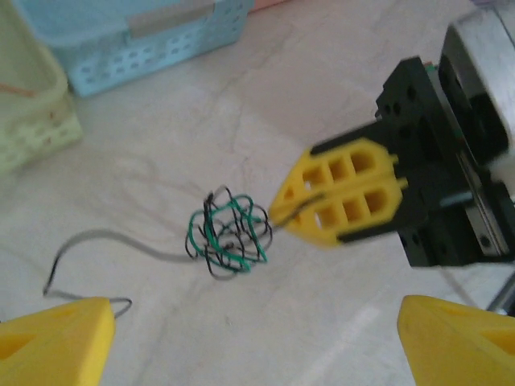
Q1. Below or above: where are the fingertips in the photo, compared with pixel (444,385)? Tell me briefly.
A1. In the photo, the fingertips are above pixel (444,385).

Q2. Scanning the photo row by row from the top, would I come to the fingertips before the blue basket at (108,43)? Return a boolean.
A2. False.

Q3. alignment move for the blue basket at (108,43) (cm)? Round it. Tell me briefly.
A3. Move 12 centimeters left and 7 centimeters up.

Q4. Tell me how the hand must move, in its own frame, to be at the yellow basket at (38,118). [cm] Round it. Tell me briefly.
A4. Go 16 centimeters left, 2 centimeters up and 17 centimeters forward.

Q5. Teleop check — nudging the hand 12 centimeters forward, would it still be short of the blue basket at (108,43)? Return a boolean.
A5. True

